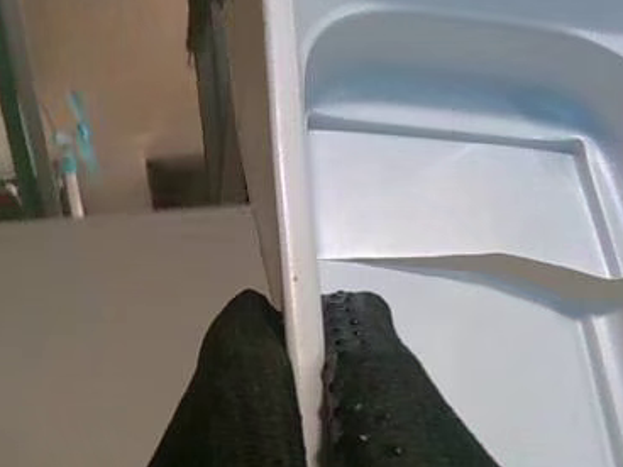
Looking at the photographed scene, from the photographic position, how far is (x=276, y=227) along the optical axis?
0.085 meters

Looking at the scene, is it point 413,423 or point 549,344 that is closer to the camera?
point 413,423

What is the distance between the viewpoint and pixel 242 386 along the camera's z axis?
68mm

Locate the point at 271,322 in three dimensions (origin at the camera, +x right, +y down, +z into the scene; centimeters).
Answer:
(-0.5, 1.0, 7.9)

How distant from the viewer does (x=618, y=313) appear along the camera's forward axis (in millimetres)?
133

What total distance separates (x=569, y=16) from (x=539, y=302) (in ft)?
0.173

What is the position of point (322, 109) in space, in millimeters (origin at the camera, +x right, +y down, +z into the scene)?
(2, -23, 129)

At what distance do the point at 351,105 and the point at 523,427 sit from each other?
0.214ft

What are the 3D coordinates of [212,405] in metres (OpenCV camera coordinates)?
(-0.010, 0.017, 0.066)

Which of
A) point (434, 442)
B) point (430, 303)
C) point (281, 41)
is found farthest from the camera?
point (430, 303)

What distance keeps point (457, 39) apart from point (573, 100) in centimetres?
2.9

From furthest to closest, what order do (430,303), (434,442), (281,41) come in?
(430,303), (281,41), (434,442)

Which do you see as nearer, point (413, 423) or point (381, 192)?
point (413, 423)

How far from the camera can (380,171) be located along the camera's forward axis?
13.1 centimetres

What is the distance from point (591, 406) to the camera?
124mm

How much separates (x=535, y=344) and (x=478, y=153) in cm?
3.9

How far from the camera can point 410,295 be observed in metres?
0.124

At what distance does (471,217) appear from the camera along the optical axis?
0.438 ft

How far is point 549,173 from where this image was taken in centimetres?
14.2

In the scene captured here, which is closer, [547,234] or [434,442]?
[434,442]

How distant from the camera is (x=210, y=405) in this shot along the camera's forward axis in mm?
66

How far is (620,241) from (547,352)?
28 millimetres

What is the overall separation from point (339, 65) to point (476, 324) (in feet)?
0.173
